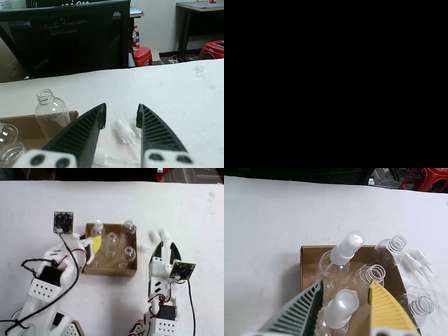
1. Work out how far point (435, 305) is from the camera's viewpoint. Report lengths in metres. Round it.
Approx. 0.28 metres.
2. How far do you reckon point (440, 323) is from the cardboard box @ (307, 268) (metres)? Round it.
Approx. 0.25 metres.
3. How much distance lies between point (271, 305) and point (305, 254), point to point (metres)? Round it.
Approx. 0.08 metres.
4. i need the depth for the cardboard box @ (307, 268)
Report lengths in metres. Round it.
Approx. 0.25 metres.
